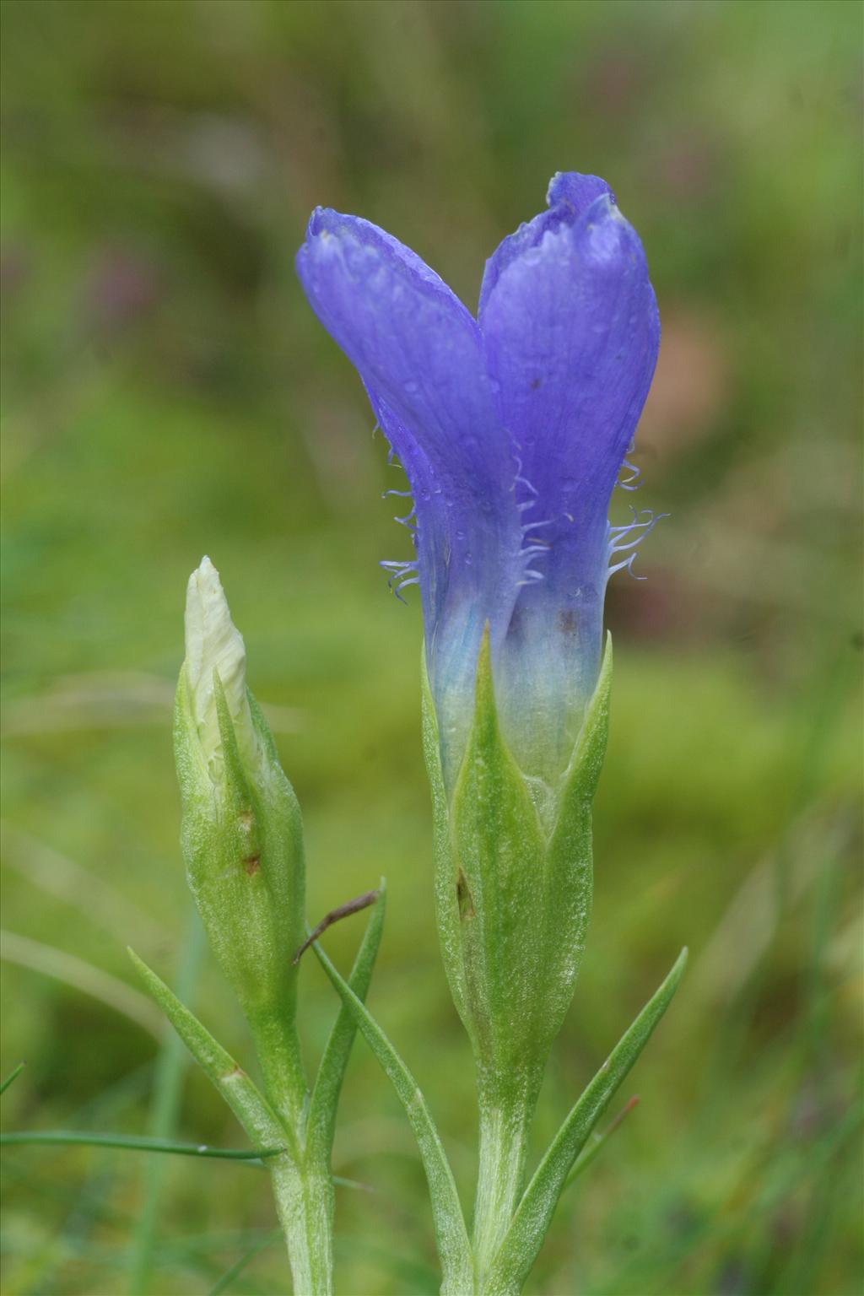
Longest visible extent of the green calyx located at 513,888 in meters? Reply in plain English. Judging from the image, the green calyx located at 513,888 is about 0.018 m long.
How wide does the hand have to open to take the flower bud located at 236,810 in meters? Reply in plain English. Side to side, the width of the flower bud located at 236,810 is about 0.004 m.
Estimate the green calyx located at 513,888's real width, not how big it looks in the image. Measure in meters. Reply in plain English. The green calyx located at 513,888 is approximately 0.006 m in width.
What's the real length of the green leaf located at 343,1039, longest dimension in meters? Reply in plain English. The longest measurement of the green leaf located at 343,1039 is around 0.011 m.
How long do you think the fringed gentian flower located at 507,617 is in meters? Reply in plain English. Measured end to end, the fringed gentian flower located at 507,617 is approximately 0.041 m.
